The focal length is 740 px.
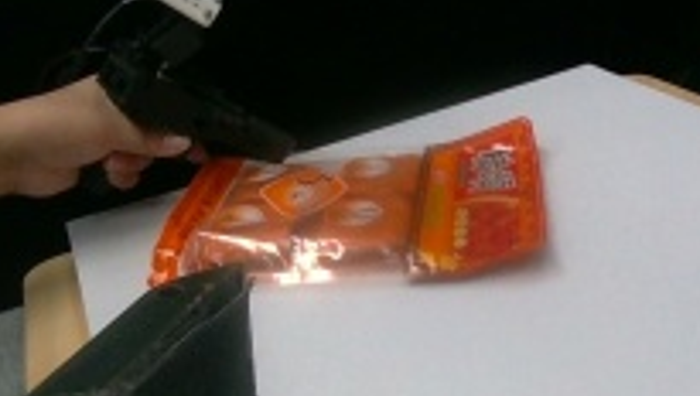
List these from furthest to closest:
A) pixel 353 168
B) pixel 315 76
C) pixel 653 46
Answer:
pixel 653 46
pixel 315 76
pixel 353 168

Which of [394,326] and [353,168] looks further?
[353,168]

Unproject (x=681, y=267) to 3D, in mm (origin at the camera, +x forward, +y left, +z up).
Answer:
(412, -194, -40)

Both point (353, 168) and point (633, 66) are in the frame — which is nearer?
point (353, 168)

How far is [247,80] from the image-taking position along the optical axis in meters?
1.315

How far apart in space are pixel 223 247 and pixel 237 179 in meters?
0.091

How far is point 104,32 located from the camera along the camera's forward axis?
1.813ft

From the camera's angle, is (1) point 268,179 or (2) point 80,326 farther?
(1) point 268,179

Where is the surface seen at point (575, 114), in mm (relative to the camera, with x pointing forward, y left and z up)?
(631, -195, 73)

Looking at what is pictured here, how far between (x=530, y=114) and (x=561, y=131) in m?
0.047

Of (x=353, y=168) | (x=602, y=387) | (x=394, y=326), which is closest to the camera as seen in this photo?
(x=602, y=387)

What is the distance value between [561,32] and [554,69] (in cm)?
7.6

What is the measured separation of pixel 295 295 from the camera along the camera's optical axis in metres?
0.470

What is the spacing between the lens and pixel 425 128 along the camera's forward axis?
66.4 centimetres

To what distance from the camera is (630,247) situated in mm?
441

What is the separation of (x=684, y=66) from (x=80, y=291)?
1452mm

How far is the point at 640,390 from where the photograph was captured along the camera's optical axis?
33.4 centimetres

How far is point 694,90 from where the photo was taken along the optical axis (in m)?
1.589

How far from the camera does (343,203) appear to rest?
51.6 centimetres

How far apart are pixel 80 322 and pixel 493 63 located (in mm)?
1122

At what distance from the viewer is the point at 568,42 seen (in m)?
1.515

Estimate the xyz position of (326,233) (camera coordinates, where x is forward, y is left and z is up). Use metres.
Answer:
(0.488, 0.014, -0.024)

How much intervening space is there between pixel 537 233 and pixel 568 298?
0.057m
